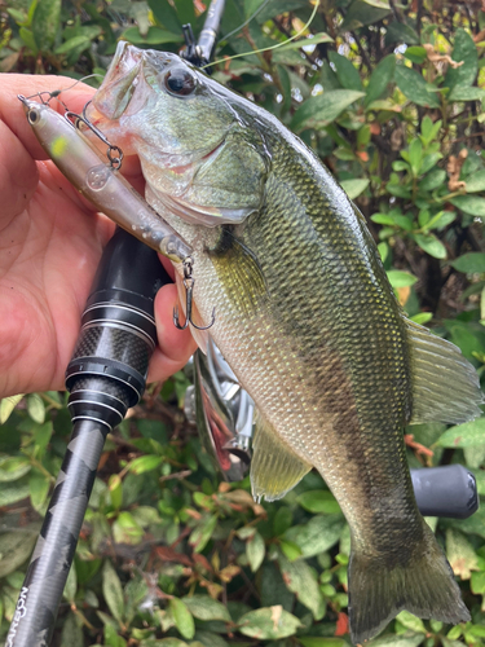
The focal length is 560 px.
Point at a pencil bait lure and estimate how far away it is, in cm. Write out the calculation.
Location: (101, 180)
Edges: (18, 96), (183, 260)
Span in the image = √((183 - 18)² + (260 - 96)²) = 233 px
Physical span ≈ 9.8 cm
Depth = focal length × physical span / span in the image = 560 × 9.8 / 233 = 23.6 cm
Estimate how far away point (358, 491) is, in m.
0.288
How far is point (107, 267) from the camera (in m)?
0.277
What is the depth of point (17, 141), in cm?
27.4
